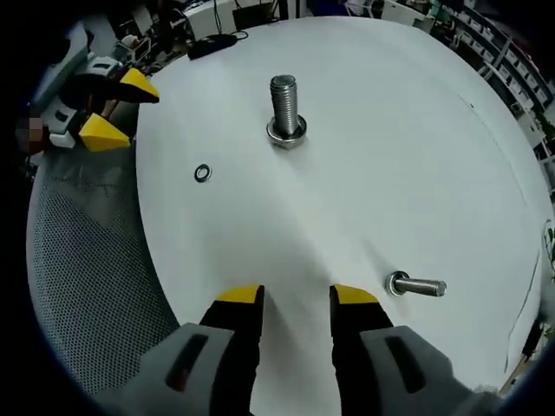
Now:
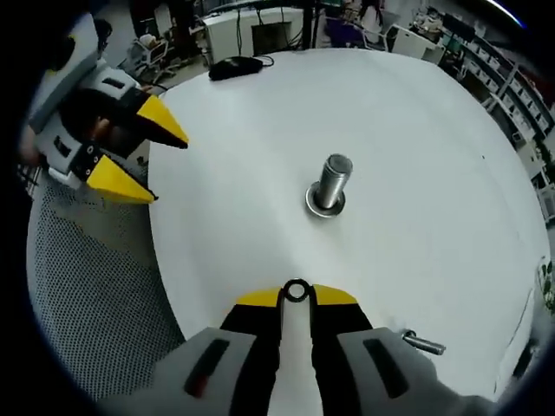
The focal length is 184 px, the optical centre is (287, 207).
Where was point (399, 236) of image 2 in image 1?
[376, 164]
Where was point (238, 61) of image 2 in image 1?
[214, 39]
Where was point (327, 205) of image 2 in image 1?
[287, 131]
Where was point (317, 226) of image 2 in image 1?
[282, 155]
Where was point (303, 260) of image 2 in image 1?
[268, 189]
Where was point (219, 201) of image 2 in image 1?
[192, 149]
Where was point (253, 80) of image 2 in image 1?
[229, 51]
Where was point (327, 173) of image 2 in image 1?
[274, 92]
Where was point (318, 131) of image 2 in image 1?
hidden
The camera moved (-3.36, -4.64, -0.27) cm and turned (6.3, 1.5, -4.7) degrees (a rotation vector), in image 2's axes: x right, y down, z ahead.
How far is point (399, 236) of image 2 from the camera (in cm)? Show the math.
Match in image 1: (376, 164)
Lens distortion: too large to triangulate
Estimated depth ≈ 16.3 cm
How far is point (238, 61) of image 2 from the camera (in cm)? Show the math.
Match in image 1: (214, 39)
Lens distortion: too large to triangulate
Estimated depth ≈ 28.0 cm
